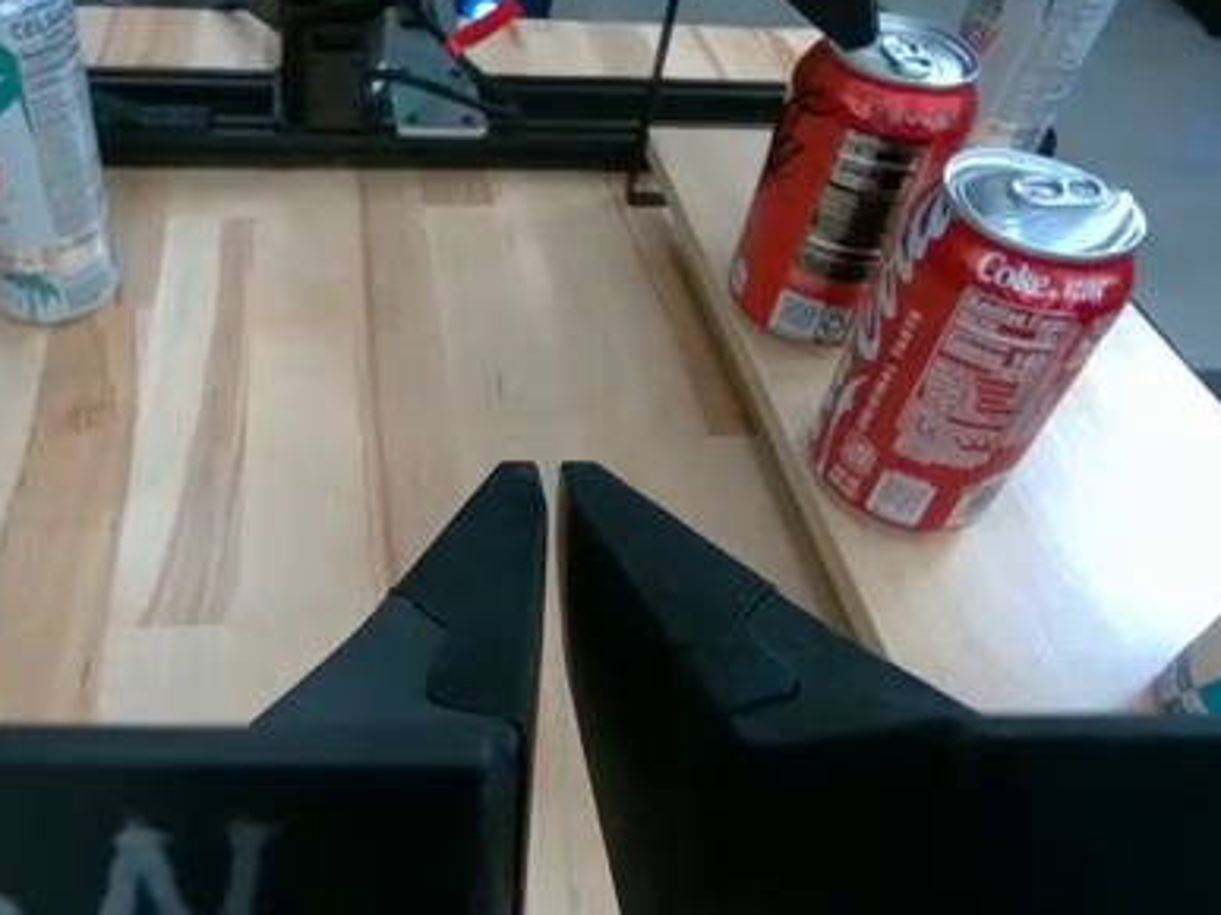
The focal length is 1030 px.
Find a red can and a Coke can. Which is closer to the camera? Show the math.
Red can: pixel (1004, 282), depth ≈ 28.2 cm
Coke can: pixel (878, 105), depth ≈ 34.6 cm
Depths: 28.2 < 34.6
Answer: red can
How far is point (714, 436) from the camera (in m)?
0.44
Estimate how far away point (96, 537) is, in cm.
37.8
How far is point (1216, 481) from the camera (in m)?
0.39
